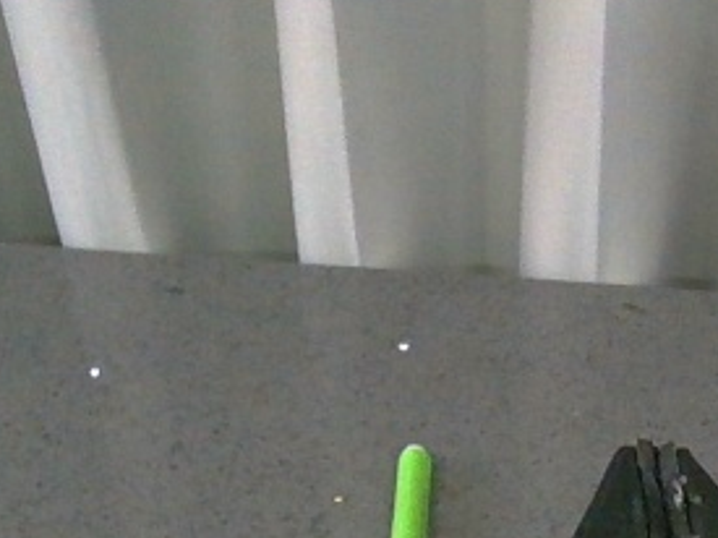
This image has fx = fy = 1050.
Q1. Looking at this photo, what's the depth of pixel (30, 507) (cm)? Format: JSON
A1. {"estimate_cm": 50.9}

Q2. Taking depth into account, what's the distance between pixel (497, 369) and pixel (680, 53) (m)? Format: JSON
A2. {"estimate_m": 0.206}

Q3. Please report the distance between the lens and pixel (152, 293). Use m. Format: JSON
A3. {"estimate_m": 0.664}

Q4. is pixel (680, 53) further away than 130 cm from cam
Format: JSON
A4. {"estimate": false}

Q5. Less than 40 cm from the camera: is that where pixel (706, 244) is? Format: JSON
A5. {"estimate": false}

